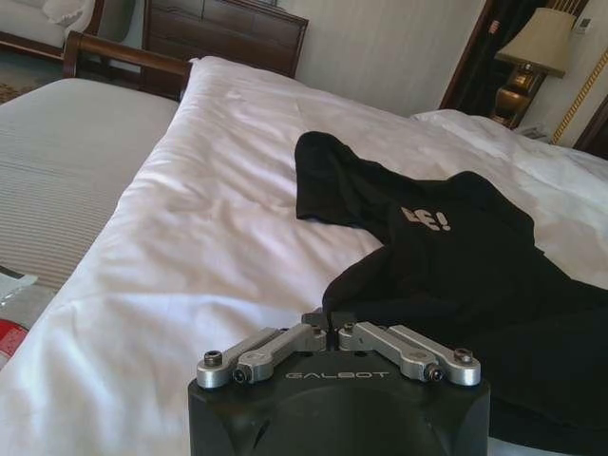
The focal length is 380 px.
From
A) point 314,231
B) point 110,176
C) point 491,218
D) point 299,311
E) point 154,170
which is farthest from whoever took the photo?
point 110,176

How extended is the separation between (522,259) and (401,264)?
0.297 metres

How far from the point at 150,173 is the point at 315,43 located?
3.171 m

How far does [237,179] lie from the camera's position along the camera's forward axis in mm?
592

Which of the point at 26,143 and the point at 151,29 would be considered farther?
the point at 151,29

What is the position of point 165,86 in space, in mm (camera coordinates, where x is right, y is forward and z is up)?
(-1065, 2853, 1121)

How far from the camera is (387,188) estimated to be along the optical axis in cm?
72.3

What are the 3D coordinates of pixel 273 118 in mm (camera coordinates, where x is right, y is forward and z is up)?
(-80, 947, 291)

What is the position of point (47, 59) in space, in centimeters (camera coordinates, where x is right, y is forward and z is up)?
(-172.3, 249.3, 116.7)

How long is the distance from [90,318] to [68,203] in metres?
0.501

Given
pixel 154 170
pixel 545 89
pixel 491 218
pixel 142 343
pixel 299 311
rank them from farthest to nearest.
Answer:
pixel 545 89, pixel 491 218, pixel 154 170, pixel 299 311, pixel 142 343

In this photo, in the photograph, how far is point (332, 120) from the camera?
110.2 cm

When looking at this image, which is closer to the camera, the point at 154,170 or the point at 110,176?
the point at 154,170

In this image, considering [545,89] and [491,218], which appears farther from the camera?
[545,89]

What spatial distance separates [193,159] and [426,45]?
3.466m

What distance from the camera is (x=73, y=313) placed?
301 millimetres

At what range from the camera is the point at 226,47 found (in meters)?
2.773

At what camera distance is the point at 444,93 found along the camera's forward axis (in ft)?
11.980

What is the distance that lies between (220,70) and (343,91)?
2.394 m

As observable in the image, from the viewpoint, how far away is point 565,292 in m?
0.529

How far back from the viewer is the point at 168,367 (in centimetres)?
27.3

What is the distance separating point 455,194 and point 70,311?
27.66 inches

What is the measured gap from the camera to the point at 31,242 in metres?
0.583
